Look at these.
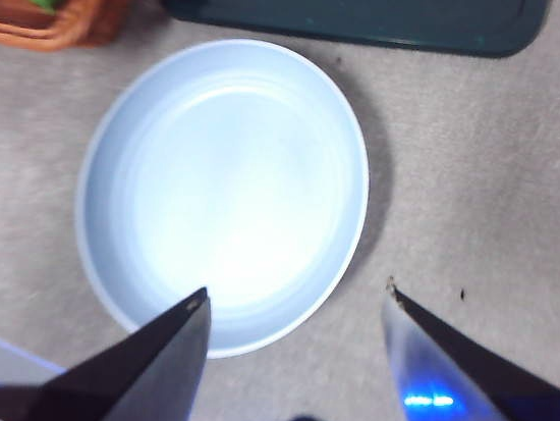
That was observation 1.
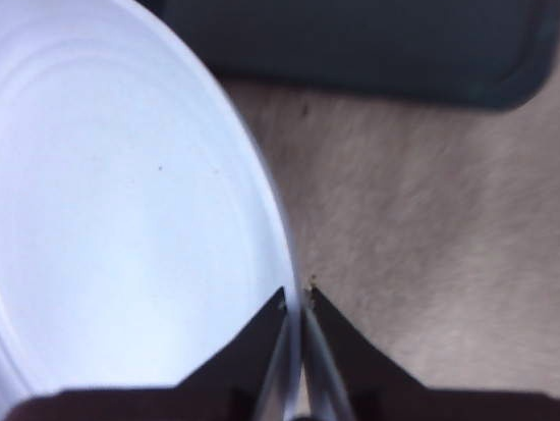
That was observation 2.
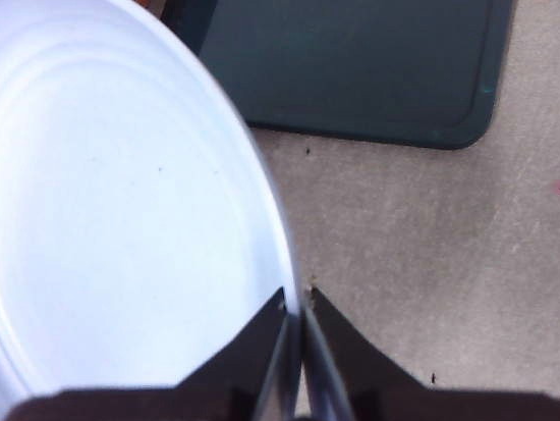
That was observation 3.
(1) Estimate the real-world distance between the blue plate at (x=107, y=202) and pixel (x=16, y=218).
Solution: Around 48 mm.
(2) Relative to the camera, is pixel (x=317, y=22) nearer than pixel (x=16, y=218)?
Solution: No.
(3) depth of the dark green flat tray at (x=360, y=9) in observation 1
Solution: Around 297 mm.
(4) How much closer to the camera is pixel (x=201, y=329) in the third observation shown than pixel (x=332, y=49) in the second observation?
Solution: 86 mm.
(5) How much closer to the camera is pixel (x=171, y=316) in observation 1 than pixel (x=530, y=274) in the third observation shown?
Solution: 149 mm.
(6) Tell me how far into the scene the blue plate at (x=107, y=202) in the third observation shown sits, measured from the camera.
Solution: Around 172 mm.
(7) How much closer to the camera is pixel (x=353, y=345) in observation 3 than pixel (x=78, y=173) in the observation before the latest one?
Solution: 81 mm.
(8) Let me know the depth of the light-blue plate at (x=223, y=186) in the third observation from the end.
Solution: Around 315 mm.
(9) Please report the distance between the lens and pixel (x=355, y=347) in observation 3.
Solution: Around 94 mm.
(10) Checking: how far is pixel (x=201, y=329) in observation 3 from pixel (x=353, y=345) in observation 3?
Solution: Around 81 mm.
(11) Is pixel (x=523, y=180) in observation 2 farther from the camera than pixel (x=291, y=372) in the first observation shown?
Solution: No.
